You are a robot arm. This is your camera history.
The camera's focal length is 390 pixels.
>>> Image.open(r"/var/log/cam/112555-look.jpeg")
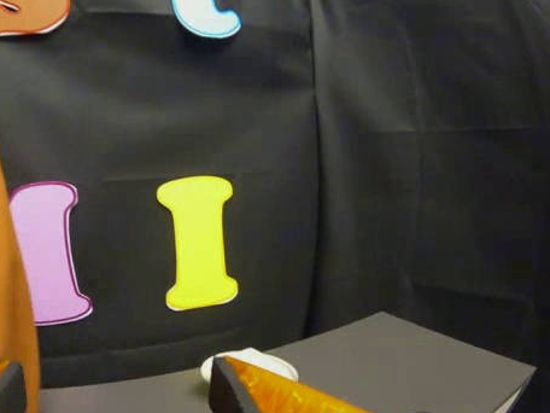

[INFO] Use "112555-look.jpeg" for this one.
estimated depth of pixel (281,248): 1.02 metres
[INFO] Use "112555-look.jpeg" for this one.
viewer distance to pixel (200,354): 0.89 metres
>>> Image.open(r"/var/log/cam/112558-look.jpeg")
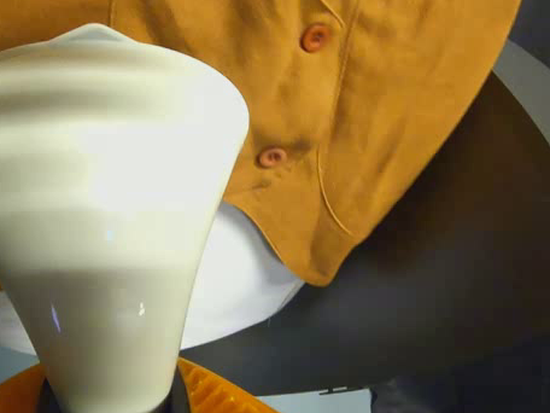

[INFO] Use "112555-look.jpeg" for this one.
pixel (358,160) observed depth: 1.04 metres
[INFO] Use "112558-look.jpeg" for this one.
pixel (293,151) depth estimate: 0.19 metres
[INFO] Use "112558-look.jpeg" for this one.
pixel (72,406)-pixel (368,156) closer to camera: pixel (72,406)
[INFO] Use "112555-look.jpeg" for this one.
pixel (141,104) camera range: 0.78 metres
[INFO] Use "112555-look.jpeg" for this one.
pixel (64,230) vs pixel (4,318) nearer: pixel (4,318)
